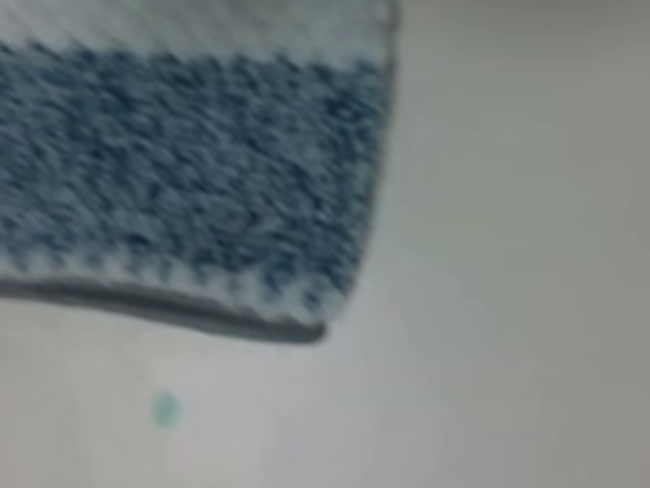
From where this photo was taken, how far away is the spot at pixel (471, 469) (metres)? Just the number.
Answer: 0.242
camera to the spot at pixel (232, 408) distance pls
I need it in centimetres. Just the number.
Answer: 24.0
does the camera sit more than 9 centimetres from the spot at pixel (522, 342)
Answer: yes
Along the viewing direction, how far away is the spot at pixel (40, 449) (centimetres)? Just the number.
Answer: 24.5
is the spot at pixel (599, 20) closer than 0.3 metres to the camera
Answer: yes
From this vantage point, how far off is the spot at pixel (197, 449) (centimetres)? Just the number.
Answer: 24.4
